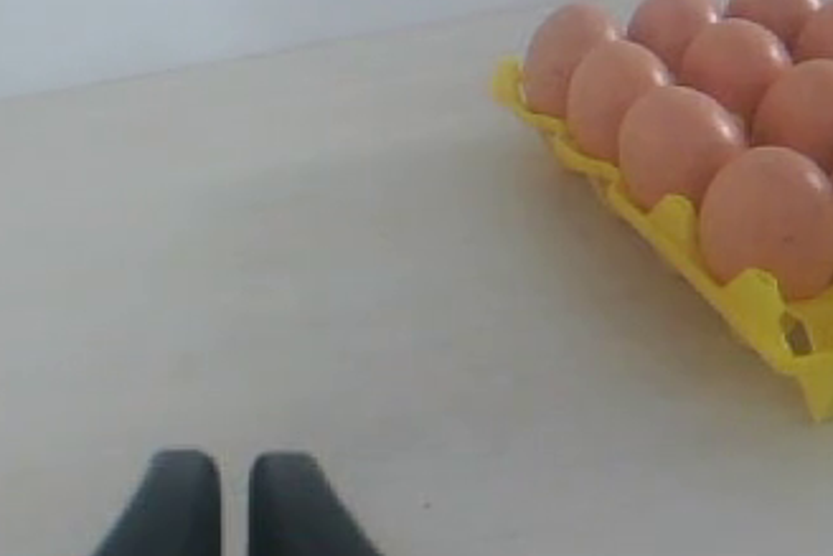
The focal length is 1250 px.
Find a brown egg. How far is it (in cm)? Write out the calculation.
Location: (770, 209)
Endpoints: (770, 148), (770, 272)
Size in the image = 272 - 148 = 124 px
Actual size ≈ 3.7 cm
Distance from the camera = focal length · actual size / size in the image = 1250 · 3.7 / 124 = 37.3 cm
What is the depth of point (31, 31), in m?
0.676
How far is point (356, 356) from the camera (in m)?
0.444
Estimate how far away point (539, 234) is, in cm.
49.4
